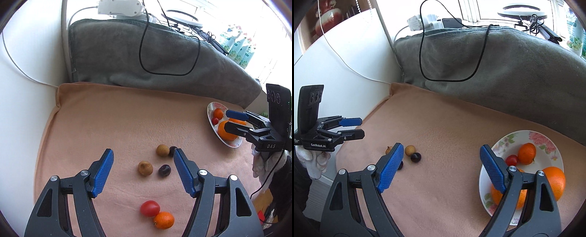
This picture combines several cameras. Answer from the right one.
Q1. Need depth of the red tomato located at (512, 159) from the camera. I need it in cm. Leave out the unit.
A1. 15.6

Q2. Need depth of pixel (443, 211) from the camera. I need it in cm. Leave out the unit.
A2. 14.3

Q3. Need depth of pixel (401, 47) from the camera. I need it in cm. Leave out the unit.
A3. 31.5

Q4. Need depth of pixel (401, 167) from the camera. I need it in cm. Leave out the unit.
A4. 21.9

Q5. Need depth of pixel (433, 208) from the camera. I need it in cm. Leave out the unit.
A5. 15.1

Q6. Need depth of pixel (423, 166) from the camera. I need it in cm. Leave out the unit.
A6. 21.6

